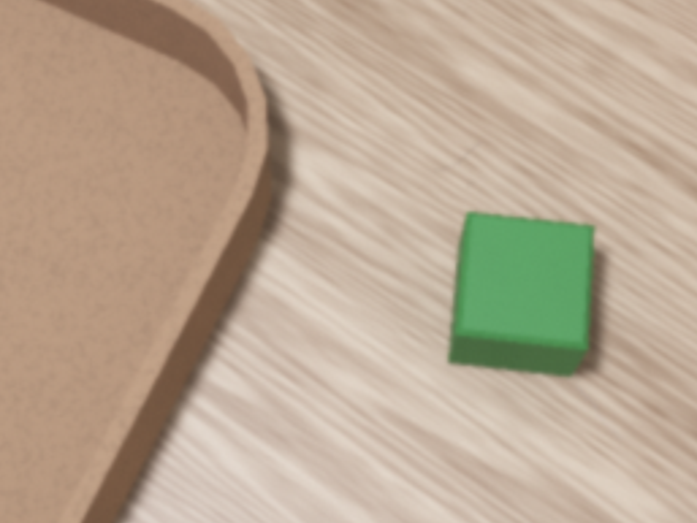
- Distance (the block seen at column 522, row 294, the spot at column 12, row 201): 5.2 in.
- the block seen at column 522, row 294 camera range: 15.5 in.
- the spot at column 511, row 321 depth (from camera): 15.5 in.
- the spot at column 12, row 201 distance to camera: 16.9 in.
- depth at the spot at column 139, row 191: 16.9 in.
